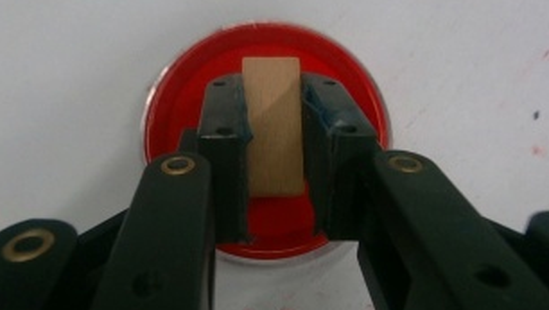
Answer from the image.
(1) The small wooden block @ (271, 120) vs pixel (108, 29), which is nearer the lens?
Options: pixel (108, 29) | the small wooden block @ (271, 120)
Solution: the small wooden block @ (271, 120)
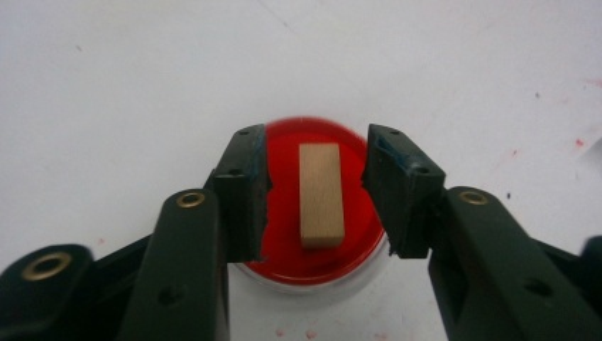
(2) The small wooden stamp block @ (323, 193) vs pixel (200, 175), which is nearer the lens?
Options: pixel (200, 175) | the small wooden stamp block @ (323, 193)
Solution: the small wooden stamp block @ (323, 193)
